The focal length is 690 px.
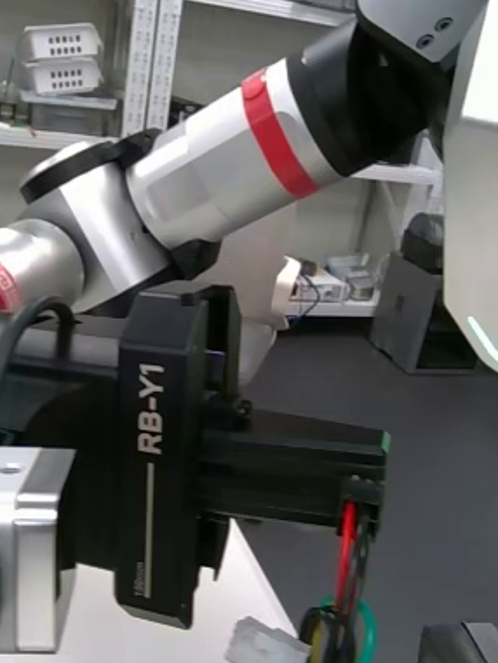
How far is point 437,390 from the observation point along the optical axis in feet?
10.991

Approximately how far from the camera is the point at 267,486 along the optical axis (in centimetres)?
22.5

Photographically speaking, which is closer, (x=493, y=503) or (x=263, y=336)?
(x=263, y=336)

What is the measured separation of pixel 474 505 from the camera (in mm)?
2462

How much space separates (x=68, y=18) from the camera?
115.66 inches

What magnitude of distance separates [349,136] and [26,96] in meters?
2.684

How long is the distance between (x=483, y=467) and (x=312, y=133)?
8.255ft

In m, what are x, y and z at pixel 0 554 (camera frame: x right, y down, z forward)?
(-0.055, 0.049, 0.146)

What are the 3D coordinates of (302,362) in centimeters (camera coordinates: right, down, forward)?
(25.9, 15.6, 341.5)

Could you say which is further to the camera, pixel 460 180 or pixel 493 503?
pixel 493 503

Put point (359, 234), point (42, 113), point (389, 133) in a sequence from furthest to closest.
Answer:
point (359, 234) > point (42, 113) > point (389, 133)

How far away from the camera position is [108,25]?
3.011 meters

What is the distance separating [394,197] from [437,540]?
2107 mm

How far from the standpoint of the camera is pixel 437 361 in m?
3.540

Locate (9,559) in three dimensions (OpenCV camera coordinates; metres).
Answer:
(-0.053, 0.051, 0.147)

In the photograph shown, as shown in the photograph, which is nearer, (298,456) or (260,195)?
(298,456)

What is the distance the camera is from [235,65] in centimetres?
327.0

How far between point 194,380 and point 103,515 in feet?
0.176

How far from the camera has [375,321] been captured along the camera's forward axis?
373.9 cm

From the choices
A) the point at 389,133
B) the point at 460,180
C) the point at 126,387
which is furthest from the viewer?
the point at 389,133

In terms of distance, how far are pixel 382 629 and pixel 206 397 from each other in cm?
182.1

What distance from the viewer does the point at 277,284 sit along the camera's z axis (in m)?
1.938

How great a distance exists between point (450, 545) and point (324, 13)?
2.264 m
